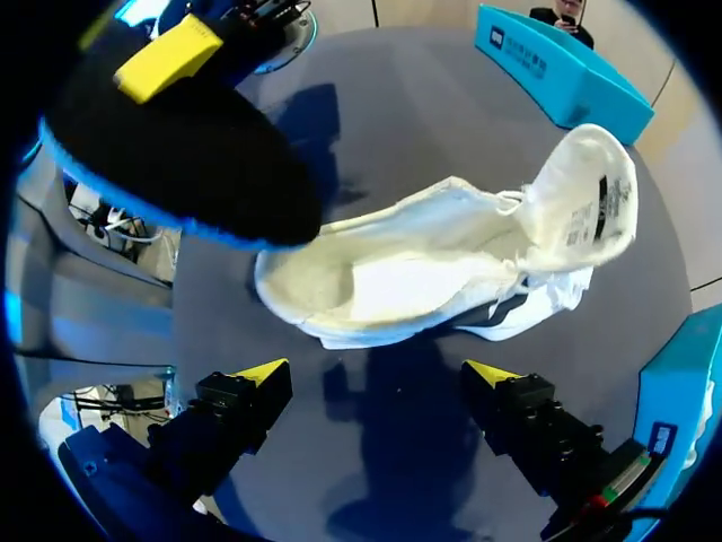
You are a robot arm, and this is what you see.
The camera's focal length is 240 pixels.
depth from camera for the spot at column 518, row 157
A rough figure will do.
0.24 meters.
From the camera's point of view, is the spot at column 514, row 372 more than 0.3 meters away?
Nope.
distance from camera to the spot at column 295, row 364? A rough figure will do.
0.21 meters.
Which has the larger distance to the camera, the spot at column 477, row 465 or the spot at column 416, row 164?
The spot at column 416, row 164.
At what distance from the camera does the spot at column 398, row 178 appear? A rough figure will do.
0.25 meters.
